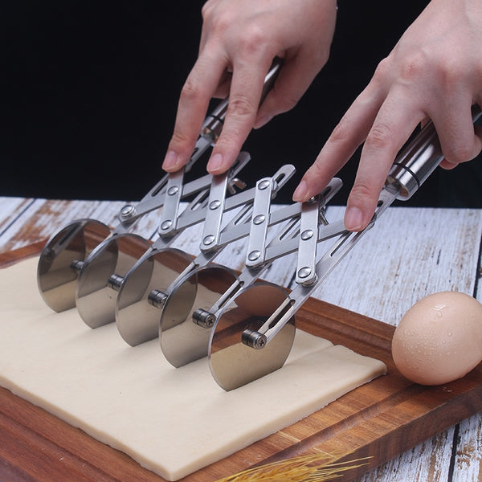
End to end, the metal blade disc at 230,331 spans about fifty-six millimetres.
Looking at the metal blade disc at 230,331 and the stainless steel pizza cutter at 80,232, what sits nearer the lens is the metal blade disc.
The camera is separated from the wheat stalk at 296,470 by five hundred eighteen millimetres.
